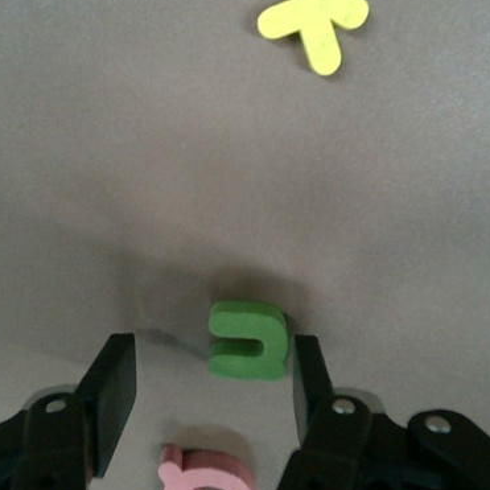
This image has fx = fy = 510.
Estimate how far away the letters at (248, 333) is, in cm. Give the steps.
Actual size ≈ 2.4 cm
Endpoints: (248, 301), (248, 379)
Size in the image = 379 - 301 = 78 px
Depth = focal length * actual size / size in the image = 510 * 2.4 / 78 = 15.7 cm
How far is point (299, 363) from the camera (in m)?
0.14
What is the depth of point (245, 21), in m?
0.14
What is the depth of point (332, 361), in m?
0.16
